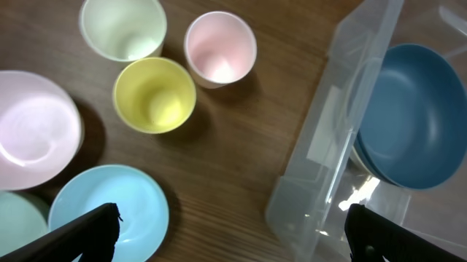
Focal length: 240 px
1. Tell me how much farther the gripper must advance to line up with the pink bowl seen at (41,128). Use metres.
approximately 0.180 metres
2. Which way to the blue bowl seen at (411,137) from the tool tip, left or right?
right
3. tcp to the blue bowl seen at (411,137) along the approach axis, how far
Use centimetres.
approximately 26.5 centimetres
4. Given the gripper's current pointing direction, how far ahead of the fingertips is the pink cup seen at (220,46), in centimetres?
approximately 26.4 centimetres
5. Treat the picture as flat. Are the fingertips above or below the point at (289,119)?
below
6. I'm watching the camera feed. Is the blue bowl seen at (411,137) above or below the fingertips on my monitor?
above
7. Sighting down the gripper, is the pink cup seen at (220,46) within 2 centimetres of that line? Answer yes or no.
no
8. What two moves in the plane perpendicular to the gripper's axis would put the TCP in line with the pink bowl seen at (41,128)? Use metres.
left by 0.229 metres and down by 0.047 metres
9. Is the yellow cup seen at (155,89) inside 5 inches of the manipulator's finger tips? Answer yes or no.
no
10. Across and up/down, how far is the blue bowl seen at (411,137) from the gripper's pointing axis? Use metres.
right by 0.285 metres and down by 0.104 metres
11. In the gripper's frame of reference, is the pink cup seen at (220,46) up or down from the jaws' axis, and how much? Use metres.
up by 0.035 metres
